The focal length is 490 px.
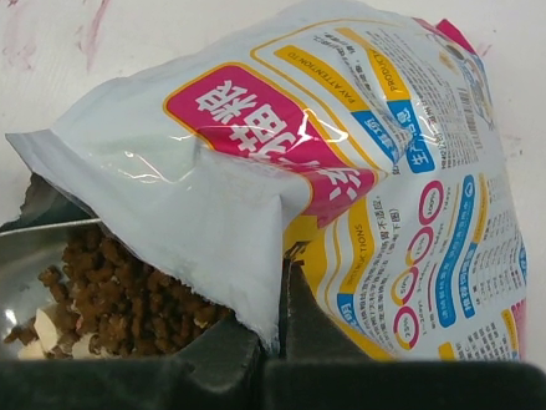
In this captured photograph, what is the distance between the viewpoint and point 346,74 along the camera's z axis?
0.609 ft

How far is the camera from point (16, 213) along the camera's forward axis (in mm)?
429

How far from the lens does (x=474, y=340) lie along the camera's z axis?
222mm

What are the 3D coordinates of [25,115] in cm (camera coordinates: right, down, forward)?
(-21.3, -7.7, 43.2)

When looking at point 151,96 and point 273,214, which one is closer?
point 273,214

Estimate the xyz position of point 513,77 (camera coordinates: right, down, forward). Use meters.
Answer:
(0.197, -0.104, 0.389)

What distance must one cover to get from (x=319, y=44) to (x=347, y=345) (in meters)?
0.141

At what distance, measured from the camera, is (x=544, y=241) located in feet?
1.249

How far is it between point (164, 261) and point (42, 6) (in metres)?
0.399

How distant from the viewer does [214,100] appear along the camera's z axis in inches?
6.25

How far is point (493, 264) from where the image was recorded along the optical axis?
240mm

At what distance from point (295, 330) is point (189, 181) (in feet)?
0.209

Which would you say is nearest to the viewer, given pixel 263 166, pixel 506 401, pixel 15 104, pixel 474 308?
pixel 506 401

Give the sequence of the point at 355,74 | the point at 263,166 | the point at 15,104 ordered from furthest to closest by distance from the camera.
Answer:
the point at 15,104, the point at 355,74, the point at 263,166

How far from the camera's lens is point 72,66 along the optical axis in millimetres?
430

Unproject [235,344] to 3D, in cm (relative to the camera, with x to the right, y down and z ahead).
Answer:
(-0.7, 2.5, 8.7)

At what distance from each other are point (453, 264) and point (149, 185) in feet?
0.466

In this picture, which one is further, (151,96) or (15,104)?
(15,104)

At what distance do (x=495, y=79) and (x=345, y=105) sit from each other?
0.908ft

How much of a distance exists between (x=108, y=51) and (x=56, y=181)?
0.314 m

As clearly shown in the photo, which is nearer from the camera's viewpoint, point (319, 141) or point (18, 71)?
point (319, 141)

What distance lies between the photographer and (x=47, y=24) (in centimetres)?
43.4

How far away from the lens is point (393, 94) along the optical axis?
0.644 ft
